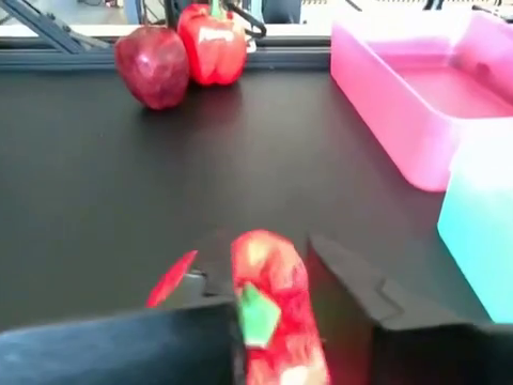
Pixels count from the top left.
> If air were blown at the dark red apple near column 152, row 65 from the outside inward toward the photo's middle, which way would the dark red apple be pushed, right or left? Answer in JSON.
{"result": "right"}
> If you covered the half of the photo that does show the dark red apple, which half would stay visible, left or right? Answer in JSON.
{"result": "right"}
